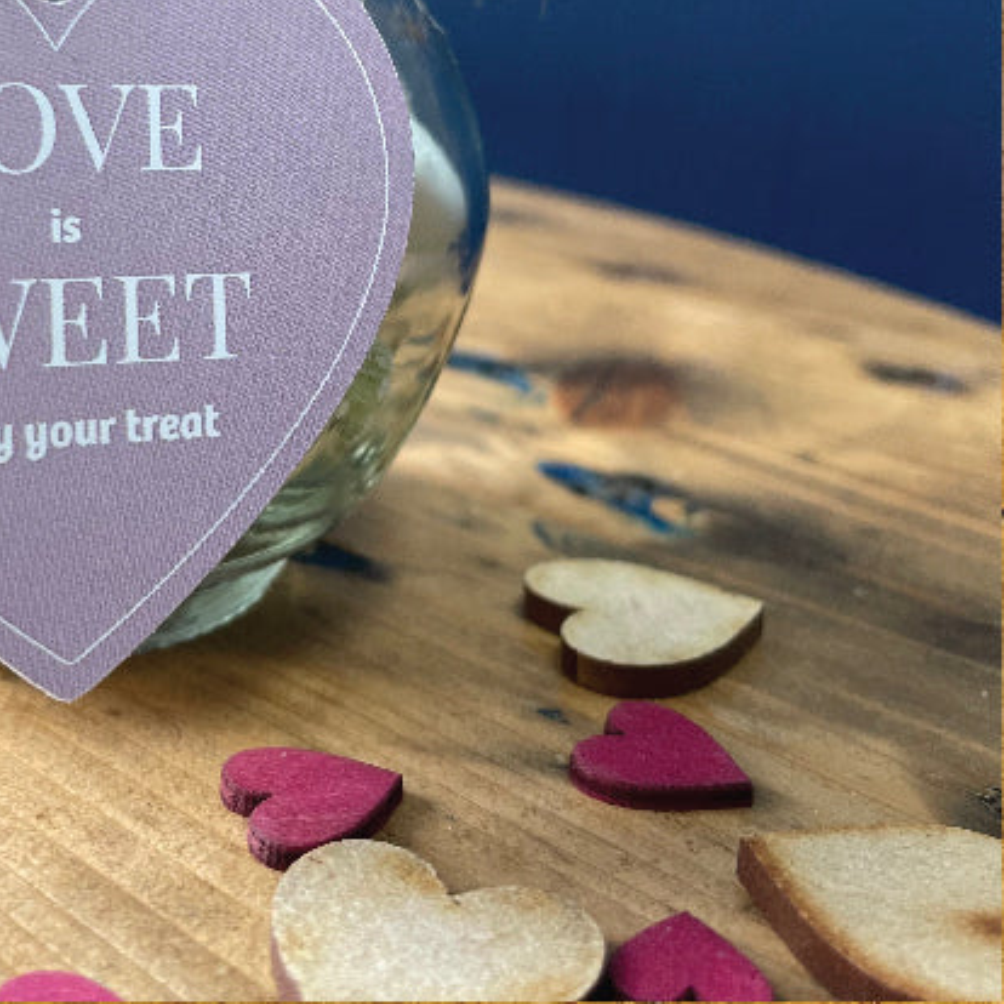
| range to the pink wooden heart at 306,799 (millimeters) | 185 |
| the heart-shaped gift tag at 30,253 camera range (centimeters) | 18.2 |
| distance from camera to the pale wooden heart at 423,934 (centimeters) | 17.0 |
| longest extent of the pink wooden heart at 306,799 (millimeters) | 13 |
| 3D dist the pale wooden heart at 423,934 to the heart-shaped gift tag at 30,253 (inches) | 2.1 |
